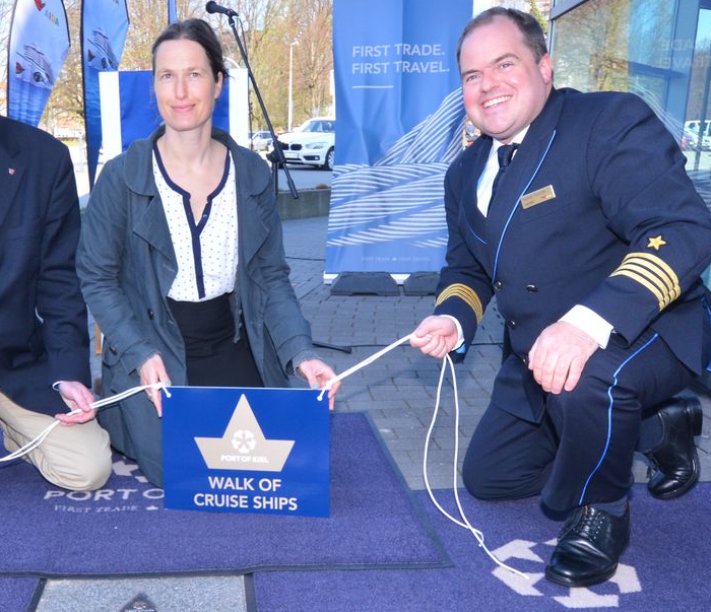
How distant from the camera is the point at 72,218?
113 inches

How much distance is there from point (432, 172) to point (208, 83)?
4.04m

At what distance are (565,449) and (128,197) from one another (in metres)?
1.65

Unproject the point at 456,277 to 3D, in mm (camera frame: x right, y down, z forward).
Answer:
(351, -98, 2794)

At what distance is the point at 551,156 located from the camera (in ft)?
7.79

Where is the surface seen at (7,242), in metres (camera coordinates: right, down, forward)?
(-1.16, -0.21, 2.62)

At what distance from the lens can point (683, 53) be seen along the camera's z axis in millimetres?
4381

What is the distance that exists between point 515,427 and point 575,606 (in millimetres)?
733

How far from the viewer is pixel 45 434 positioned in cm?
270

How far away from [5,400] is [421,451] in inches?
64.6

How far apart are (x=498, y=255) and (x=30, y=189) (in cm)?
158

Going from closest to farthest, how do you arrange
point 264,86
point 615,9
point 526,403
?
1. point 526,403
2. point 615,9
3. point 264,86

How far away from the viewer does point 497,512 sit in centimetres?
275

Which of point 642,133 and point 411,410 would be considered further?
point 411,410

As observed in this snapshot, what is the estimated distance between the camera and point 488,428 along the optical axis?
2.84 meters

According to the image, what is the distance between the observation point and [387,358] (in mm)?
4738

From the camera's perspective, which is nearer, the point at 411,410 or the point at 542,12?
the point at 411,410

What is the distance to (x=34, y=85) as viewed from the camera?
4.28 metres

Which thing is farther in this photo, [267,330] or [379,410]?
[379,410]

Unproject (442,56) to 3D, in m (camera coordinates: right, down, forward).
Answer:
(0.69, -1.98, 6.40)

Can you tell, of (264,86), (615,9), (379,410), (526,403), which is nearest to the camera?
(526,403)

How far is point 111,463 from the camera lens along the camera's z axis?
293 centimetres

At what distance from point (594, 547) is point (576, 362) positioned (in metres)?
0.64
